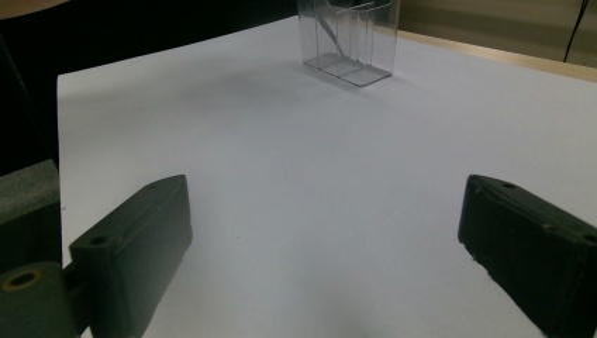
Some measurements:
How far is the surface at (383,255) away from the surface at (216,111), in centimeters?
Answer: Approx. 25 centimeters.
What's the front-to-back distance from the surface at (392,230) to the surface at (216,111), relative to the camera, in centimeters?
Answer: Approx. 16 centimeters.
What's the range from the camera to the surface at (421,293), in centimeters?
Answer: Approx. 16 centimeters.
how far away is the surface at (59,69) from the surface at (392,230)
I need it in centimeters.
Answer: Approx. 134 centimeters.
